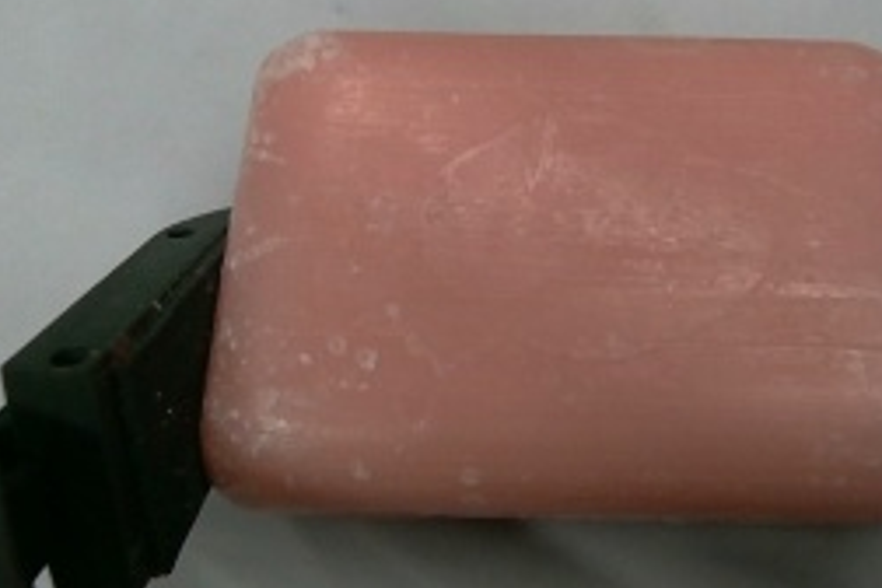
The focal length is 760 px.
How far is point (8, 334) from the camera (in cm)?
10.2
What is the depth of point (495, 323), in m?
0.070
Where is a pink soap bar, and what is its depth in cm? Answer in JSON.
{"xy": [593, 302], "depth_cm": 7.0}
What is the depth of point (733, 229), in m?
0.073
